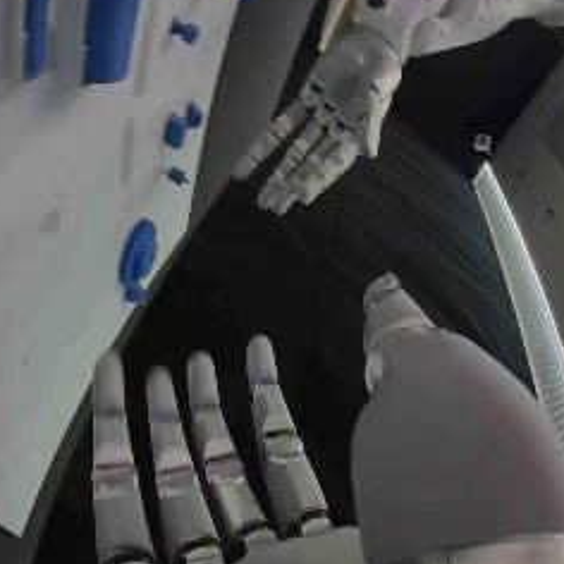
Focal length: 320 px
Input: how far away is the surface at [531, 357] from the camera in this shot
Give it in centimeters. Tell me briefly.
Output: In camera coordinates, the surface at [531, 357] has a depth of 138.6 centimeters.
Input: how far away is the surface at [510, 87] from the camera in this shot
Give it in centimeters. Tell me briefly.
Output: The range from the camera to the surface at [510, 87] is 210.9 centimeters.
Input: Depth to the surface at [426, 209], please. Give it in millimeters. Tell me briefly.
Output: From the viewpoint of this photo, the surface at [426, 209] is 1690 millimeters away.
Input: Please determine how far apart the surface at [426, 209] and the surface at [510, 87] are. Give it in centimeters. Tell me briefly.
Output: Between the surface at [426, 209] and the surface at [510, 87], the distance is 151.9 centimeters.
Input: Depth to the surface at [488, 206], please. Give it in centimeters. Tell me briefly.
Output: The camera is separated from the surface at [488, 206] by 209.2 centimeters.
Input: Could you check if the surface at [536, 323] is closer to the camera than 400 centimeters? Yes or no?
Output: Yes
